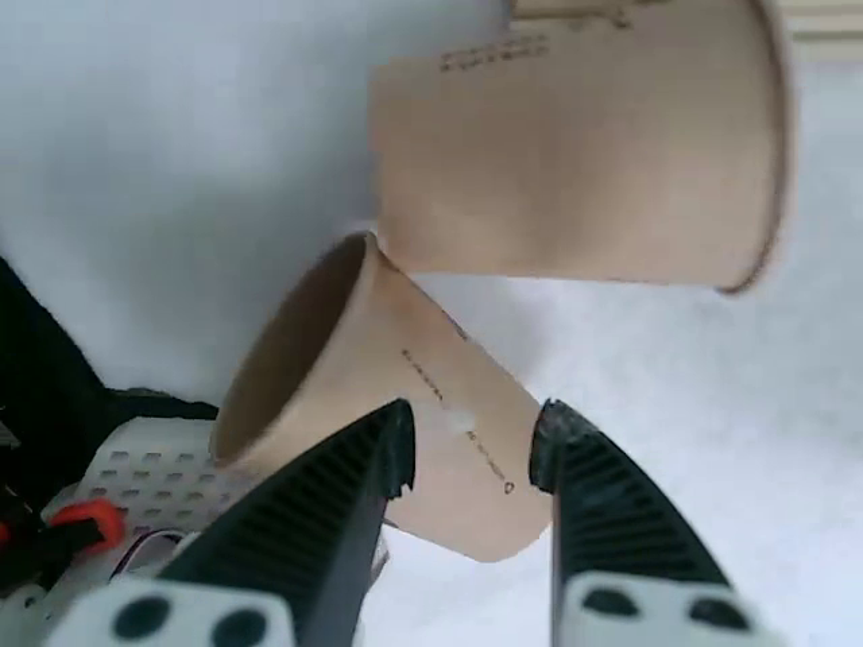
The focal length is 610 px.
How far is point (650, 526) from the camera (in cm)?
9.1
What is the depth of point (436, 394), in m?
0.15
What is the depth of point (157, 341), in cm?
20.8
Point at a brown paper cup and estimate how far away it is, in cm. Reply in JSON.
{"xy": [603, 144], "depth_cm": 12.3}
